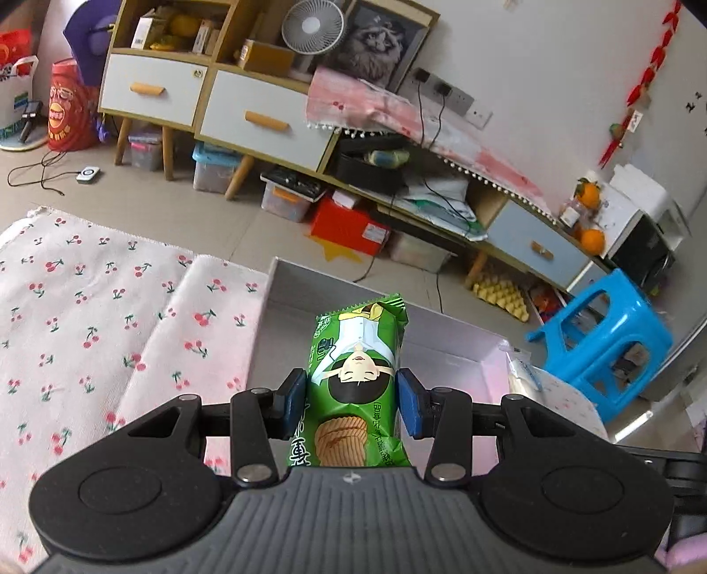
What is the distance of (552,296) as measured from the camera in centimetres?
127.2

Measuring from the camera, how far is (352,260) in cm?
98.9

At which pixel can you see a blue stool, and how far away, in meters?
(619, 340), 0.716 meters

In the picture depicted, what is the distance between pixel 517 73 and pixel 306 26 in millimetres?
737

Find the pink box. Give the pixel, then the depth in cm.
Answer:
(495, 353), 33.1 cm

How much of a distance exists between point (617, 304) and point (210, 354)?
41.57 inches

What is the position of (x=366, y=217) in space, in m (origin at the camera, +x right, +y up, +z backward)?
(0.049, 0.247, -0.960)

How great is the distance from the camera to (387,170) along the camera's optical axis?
33.19 inches

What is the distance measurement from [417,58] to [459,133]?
0.31m

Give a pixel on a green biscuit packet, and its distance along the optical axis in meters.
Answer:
[356,389], 0.128 meters

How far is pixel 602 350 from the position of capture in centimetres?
75.2

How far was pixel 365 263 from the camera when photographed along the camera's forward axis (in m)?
1.01

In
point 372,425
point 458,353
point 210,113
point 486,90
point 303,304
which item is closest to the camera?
point 372,425

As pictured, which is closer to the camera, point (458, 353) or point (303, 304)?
point (303, 304)

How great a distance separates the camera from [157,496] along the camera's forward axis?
4.6cm

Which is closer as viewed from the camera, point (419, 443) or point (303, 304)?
point (419, 443)

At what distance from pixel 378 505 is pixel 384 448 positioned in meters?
0.07

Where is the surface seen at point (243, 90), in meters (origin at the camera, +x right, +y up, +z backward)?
(-0.279, 0.550, -0.703)

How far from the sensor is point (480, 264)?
1.09 m

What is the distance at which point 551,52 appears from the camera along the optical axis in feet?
2.50
